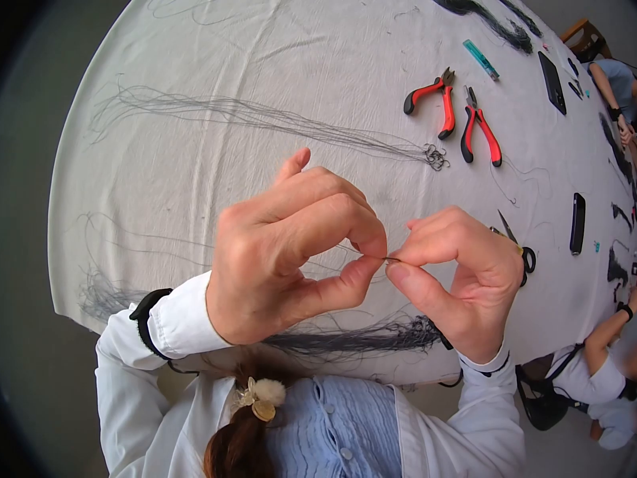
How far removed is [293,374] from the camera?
0.872 ft

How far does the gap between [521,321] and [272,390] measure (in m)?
0.419

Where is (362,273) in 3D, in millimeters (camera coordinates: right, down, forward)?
(21, 17, 117)

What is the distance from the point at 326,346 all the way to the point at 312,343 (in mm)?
16

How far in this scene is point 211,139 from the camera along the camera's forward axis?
0.232 meters

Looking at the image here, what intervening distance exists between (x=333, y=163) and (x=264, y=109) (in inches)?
3.88

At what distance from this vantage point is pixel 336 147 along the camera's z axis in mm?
248

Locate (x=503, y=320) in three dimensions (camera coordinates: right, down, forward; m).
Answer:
(0.111, 0.050, 0.111)

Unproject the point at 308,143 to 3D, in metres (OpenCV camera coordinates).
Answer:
(-0.012, -0.100, 0.243)

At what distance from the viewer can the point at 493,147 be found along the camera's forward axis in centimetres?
26.1

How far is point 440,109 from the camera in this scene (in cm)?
25.6

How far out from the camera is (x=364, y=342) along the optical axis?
0.269m

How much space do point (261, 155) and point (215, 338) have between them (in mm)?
184

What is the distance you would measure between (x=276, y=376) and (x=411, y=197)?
0.267 m

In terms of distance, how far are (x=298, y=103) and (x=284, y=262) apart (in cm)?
21.6

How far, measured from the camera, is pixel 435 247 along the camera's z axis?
0.363ft

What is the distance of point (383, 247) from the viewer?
115 mm

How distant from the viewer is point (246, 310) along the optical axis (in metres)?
0.109
